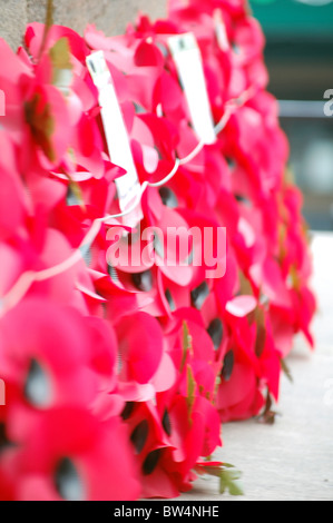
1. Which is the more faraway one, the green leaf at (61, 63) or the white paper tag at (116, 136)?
the white paper tag
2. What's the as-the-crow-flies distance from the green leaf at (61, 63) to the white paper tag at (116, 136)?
~14 cm
